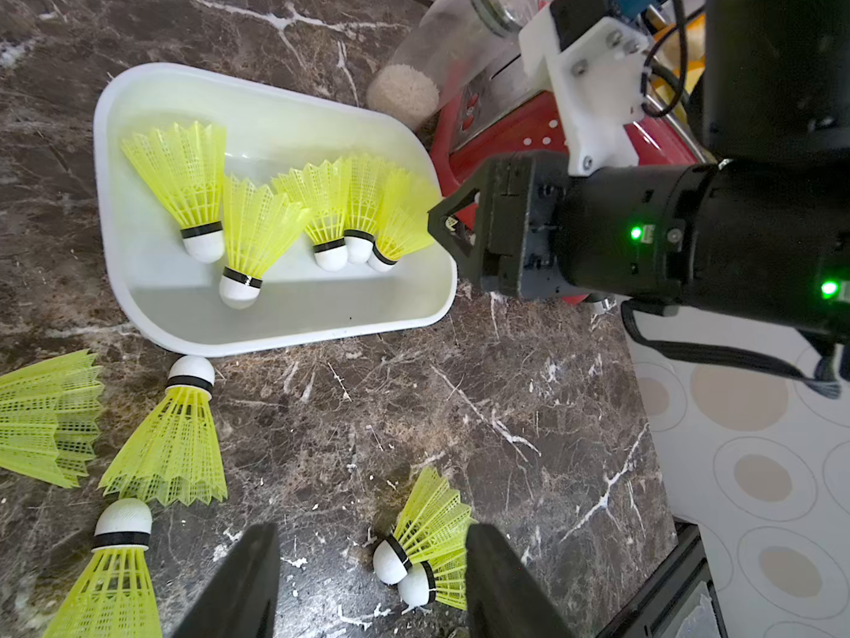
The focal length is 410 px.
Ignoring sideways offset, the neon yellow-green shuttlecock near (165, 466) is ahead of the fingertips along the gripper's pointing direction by 8.6 cm.
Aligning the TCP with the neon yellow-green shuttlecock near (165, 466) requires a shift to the left.
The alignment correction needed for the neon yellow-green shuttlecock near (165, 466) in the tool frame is 10.1 cm left and 6.9 cm down.
